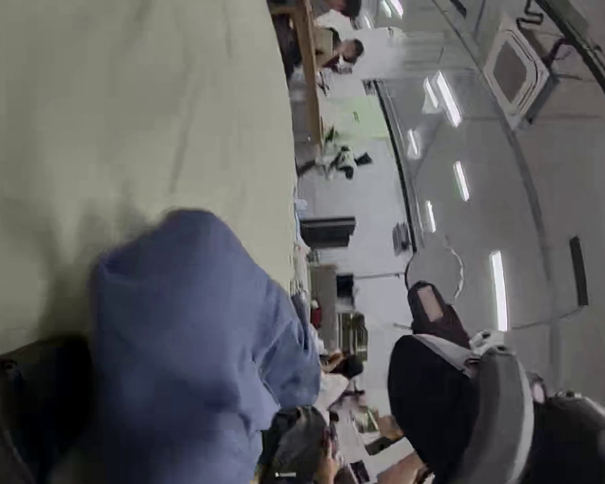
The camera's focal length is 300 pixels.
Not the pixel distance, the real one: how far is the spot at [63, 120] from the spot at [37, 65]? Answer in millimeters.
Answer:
23 mm
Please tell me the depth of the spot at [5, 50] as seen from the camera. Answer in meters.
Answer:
0.041 m
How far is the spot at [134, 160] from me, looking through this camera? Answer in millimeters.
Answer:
124 mm
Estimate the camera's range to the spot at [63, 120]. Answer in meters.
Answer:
0.074 m
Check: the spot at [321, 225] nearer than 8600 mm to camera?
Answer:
yes
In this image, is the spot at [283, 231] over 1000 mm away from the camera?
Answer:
no
